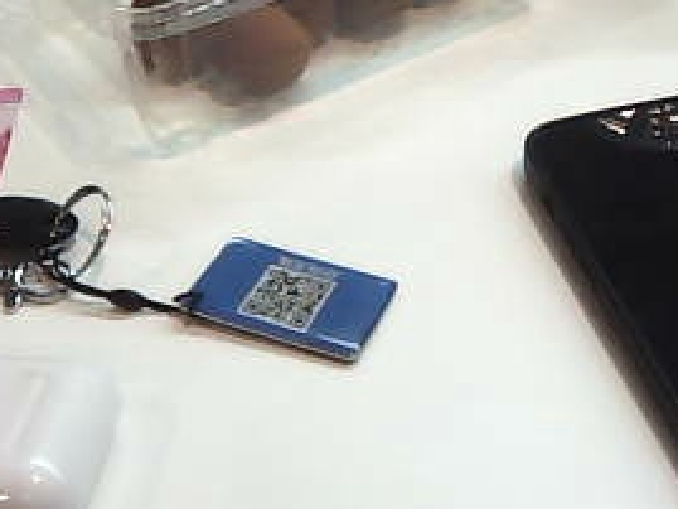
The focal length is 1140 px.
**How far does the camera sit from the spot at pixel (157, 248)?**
Approximately 12.8 inches.

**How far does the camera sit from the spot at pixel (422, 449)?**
Approximately 10.5 inches.

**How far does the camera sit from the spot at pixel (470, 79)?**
Approximately 14.9 inches.

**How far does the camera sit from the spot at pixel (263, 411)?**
Approximately 11.0 inches.

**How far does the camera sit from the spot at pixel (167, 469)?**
Approximately 10.6 inches.

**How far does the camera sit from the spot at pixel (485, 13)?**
Approximately 15.8 inches.

